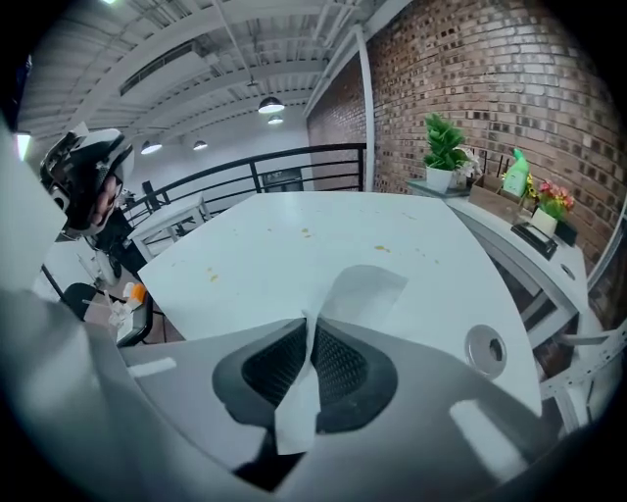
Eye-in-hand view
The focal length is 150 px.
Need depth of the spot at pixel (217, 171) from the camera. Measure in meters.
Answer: Roughly 1.551 meters.
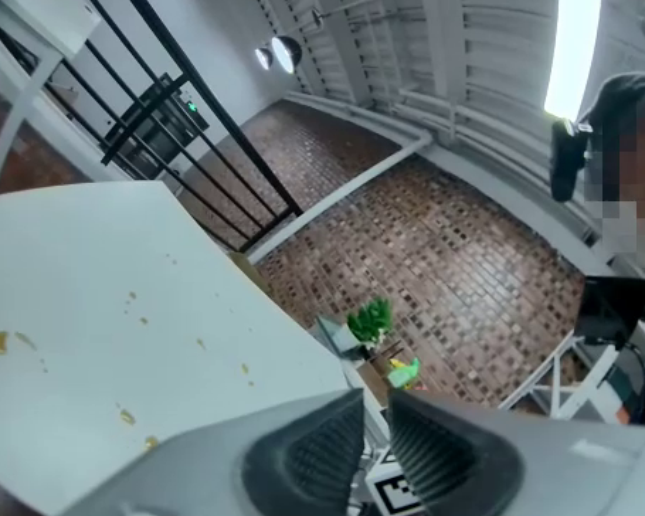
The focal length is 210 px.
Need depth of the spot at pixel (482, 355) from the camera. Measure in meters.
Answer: Roughly 0.971 meters.
